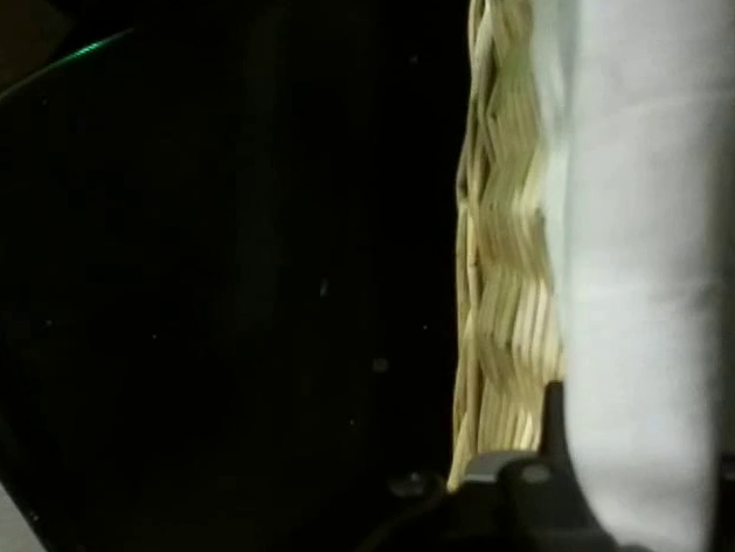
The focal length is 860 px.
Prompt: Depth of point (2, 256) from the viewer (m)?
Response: 0.300 meters

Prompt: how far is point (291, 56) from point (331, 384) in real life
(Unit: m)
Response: 0.122 meters

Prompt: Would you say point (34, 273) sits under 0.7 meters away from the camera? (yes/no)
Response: yes

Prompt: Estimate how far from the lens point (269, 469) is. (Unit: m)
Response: 0.322 meters

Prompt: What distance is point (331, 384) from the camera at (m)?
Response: 0.328 meters

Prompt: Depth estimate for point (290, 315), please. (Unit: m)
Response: 0.325 meters

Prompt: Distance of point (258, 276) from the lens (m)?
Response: 0.322 meters

